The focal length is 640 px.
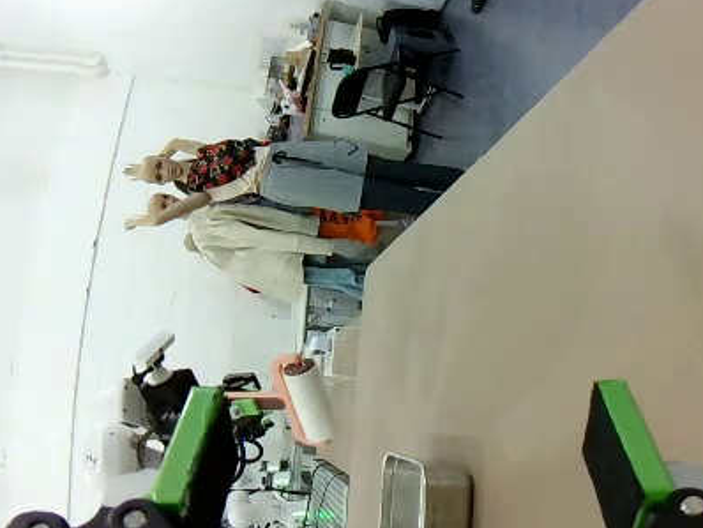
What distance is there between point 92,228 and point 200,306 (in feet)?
3.538

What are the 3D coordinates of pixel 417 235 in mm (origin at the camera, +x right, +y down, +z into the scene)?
(100, -43, 973)

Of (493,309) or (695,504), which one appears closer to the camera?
(695,504)

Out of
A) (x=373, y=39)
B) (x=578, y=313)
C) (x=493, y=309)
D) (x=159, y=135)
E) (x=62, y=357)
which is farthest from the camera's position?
(x=159, y=135)

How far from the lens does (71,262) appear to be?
4.797 meters

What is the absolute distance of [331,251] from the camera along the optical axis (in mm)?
3241

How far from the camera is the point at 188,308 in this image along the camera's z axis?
4.918 m

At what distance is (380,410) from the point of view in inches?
41.91

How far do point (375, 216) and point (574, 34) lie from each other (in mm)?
1480

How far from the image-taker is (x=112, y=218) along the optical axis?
491.7 cm

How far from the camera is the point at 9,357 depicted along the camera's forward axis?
4.547 metres

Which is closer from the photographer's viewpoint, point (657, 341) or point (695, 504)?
point (695, 504)

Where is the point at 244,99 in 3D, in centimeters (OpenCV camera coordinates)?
(-94.4, -140.9, 540.5)

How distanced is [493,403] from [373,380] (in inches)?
21.69

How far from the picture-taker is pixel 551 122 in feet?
1.849

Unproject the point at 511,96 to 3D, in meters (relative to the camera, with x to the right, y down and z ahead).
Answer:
(0.713, -0.756, 2.762)

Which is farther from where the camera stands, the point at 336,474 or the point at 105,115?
the point at 105,115

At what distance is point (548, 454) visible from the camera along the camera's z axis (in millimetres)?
493

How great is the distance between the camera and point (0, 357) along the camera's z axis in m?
4.528

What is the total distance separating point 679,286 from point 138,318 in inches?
191.41

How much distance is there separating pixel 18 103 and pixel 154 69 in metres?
1.254

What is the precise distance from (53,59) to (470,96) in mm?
3715

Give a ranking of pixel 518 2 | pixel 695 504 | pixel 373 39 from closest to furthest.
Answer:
pixel 695 504, pixel 518 2, pixel 373 39
